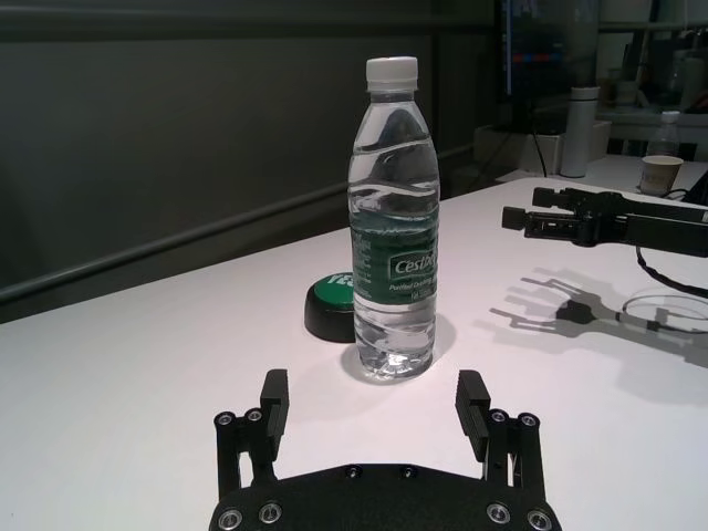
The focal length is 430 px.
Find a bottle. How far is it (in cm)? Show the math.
Pixel: (395, 245)
Edge pixels: (393, 58), (393, 379)
Apparent size = 379 − 58 = 321 px
Real size ≈ 23.1 cm
Depth = focal length × real size ÷ apparent size = 430 × 23.1 ÷ 321 = 30.9 cm
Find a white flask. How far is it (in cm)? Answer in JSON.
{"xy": [578, 133], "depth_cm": 108.3}
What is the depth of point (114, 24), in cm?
62.5
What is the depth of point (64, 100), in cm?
71.3
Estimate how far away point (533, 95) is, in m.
1.101
